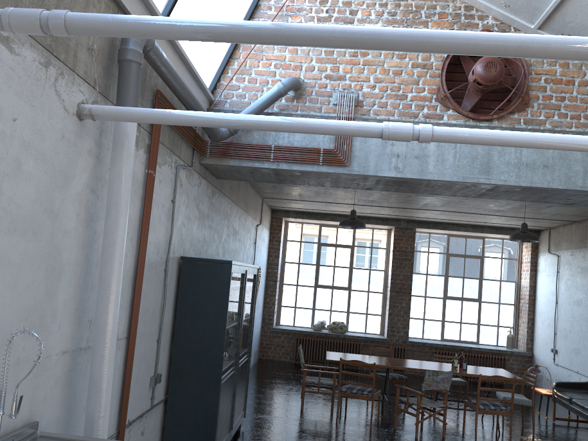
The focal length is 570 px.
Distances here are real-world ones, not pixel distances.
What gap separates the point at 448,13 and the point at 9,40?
545 centimetres

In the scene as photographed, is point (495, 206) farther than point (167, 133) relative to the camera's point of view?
Yes

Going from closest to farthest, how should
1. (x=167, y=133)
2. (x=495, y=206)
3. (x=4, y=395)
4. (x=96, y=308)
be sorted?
(x=4, y=395)
(x=96, y=308)
(x=167, y=133)
(x=495, y=206)

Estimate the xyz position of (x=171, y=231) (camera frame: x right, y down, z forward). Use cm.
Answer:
(-123, 11, 571)

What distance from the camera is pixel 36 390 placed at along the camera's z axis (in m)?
3.27

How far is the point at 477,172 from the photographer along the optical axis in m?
6.53

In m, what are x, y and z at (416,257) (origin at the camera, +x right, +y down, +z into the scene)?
(3.30, 1.00, 15.50)

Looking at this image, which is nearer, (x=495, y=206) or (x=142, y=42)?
(x=142, y=42)

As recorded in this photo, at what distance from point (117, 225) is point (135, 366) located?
182 centimetres

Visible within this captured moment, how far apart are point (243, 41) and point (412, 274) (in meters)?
13.1

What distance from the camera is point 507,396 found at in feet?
30.5

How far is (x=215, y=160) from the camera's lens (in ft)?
22.1

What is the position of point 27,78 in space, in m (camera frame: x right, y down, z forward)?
(-1.39, -0.74, 2.94)

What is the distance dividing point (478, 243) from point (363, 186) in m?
9.07

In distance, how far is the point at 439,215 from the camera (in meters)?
13.3

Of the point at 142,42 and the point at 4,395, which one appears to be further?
the point at 142,42

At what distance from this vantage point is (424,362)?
9.96m

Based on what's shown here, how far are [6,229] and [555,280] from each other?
12863mm

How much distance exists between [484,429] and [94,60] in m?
8.33

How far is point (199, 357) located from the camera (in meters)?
5.98

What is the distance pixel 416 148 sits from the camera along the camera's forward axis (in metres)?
6.60

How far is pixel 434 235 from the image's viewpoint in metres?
15.5

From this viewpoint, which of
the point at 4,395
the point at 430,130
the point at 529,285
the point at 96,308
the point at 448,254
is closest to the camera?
the point at 4,395
